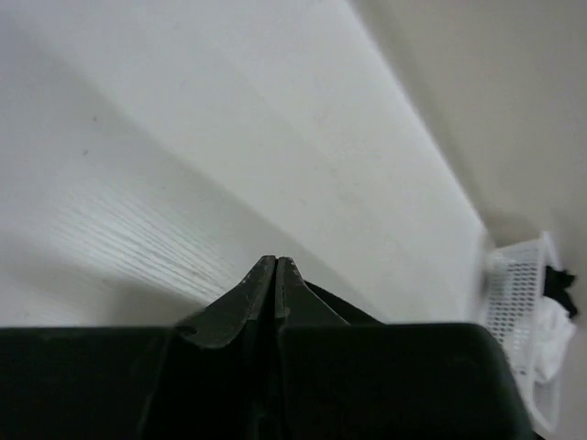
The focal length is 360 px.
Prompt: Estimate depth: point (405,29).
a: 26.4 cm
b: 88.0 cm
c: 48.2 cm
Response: c

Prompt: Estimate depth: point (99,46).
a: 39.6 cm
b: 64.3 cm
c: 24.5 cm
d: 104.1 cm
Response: c

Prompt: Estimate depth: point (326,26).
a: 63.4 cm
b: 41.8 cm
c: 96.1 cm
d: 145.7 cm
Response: b

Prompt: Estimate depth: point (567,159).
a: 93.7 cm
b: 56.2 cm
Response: b

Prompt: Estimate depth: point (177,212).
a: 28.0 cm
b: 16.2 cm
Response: a

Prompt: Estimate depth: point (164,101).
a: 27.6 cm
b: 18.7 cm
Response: a

